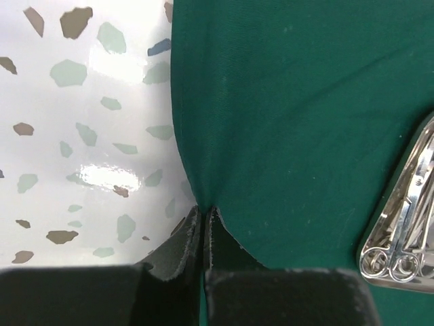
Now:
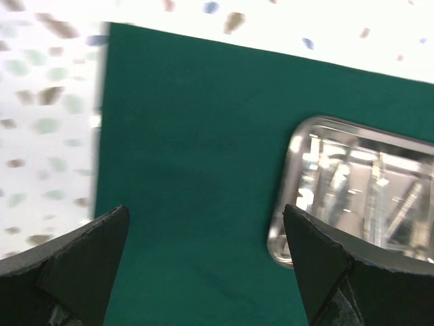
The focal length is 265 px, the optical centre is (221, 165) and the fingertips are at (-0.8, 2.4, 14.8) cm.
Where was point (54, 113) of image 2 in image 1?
[78, 52]
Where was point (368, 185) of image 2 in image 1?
out of view
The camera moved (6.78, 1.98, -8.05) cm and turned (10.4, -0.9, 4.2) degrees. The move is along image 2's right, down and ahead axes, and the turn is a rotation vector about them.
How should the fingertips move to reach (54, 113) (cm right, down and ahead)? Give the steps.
Same point in image 1: (78, 52)
Lens distortion: small
Corrected for the turn = (78, 52) rotated by (-10.4, 0.9, -4.2) degrees = (85, 116)
Shift in x = 85 - 54 = 31 px
Pixels from centre = 85 - 221 = -136 px
Depth = (focal length · move right - pixels from centre · move ahead) / shift = (265 · 6.78 - (-136) · (-8.05)) / 31 = (1796.7 - 1094.8) / 31 = 701.9 / 31 = 22.6 cm
Right of the camera ≈ -14.4 cm
Down from the camera ≈ -4.5 cm
From the fingertips = (right, down, depth) - fingertips = (-14.4, -4.5, 22.6) - (-0.8, 2.4, 14.8) = (-13.6, -6.9, 7.8) cm
Between the fingers? no
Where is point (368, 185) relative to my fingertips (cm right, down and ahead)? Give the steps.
Same point in image 1: out of view, so can't triangulate
Depth ≈ 29.9 cm
Right of the camera ≈ 16.8 cm
Down from the camera ≈ 2.3 cm
From the fingertips = (right, down, depth) - fingertips = (16.8, 2.3, 29.9) - (-0.8, 2.4, 14.8) = (17.6, -0.1, 15.1) cm
Between the fingers? no
